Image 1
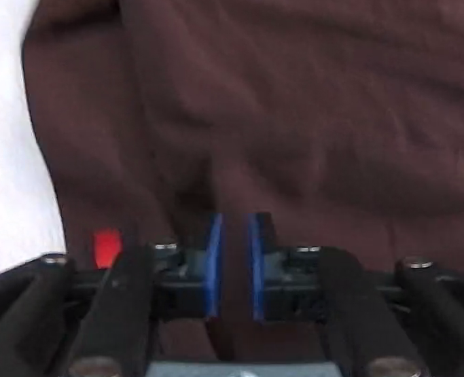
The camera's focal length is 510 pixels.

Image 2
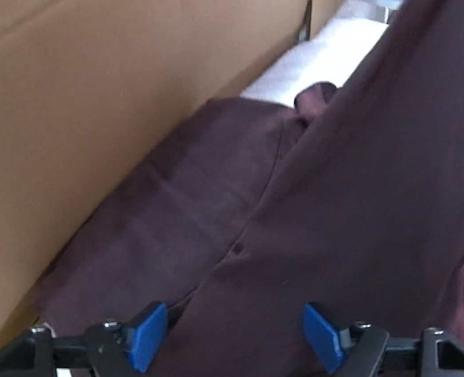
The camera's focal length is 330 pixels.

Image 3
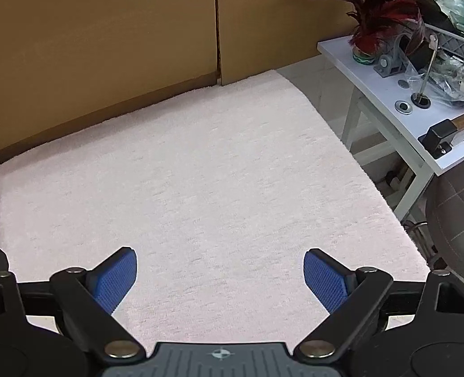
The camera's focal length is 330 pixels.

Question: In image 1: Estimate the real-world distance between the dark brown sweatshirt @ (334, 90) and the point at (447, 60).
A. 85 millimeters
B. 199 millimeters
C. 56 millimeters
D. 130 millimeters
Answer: A.

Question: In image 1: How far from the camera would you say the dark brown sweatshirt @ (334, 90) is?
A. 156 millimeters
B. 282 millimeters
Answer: B.

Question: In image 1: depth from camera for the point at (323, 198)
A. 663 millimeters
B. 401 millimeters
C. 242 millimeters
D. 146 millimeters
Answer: C.

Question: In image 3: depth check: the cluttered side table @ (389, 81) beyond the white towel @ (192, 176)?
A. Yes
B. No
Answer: A.

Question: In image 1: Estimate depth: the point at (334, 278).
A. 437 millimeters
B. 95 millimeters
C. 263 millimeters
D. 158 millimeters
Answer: B.

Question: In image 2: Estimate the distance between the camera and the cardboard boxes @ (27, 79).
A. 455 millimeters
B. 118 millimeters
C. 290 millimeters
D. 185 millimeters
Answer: B.

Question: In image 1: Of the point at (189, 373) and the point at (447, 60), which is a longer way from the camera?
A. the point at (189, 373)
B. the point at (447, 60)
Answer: B.

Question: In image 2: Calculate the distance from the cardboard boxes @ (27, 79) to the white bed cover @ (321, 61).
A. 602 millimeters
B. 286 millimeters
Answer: B.

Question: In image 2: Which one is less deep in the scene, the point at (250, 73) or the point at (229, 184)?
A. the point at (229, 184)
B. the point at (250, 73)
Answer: A.

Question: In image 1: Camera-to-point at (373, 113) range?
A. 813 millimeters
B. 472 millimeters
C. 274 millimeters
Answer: C.

